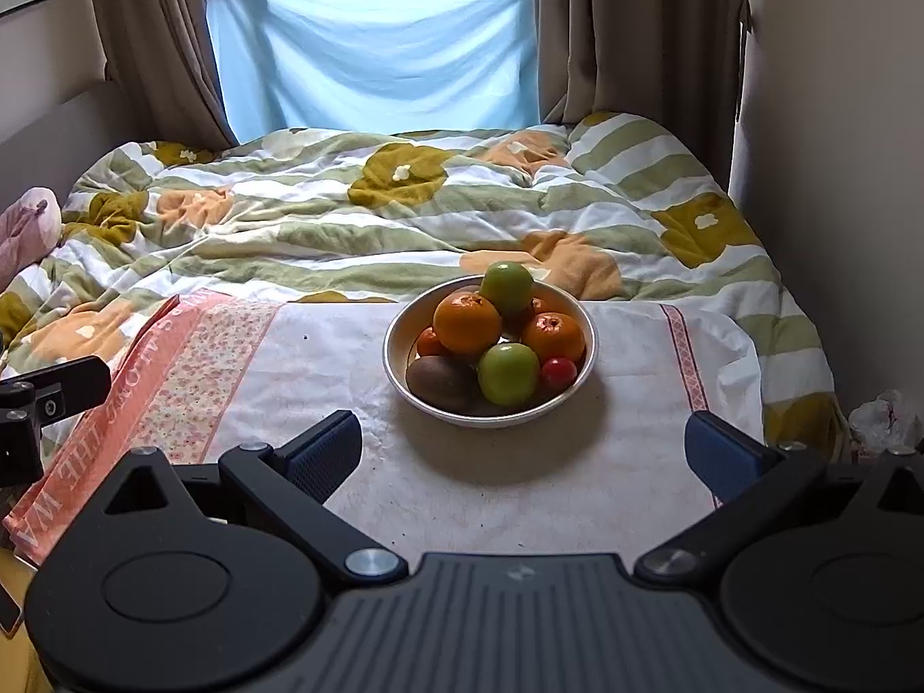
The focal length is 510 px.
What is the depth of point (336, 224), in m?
1.023
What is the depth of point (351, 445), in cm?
12.2
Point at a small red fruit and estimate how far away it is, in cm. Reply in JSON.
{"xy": [558, 372], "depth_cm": 41.8}
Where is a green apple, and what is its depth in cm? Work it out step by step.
Location: (509, 366)
Opposite edges: (508, 343), (508, 406)
Size in pixels = 406 − 343 = 63 px
Actual size ≈ 5.2 cm
Distance from the camera = focal length × actual size / size in pixels = 510 × 5.2 / 63 = 42.1 cm
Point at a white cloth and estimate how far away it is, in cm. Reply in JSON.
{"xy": [592, 477], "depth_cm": 38.4}
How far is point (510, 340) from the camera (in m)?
0.475
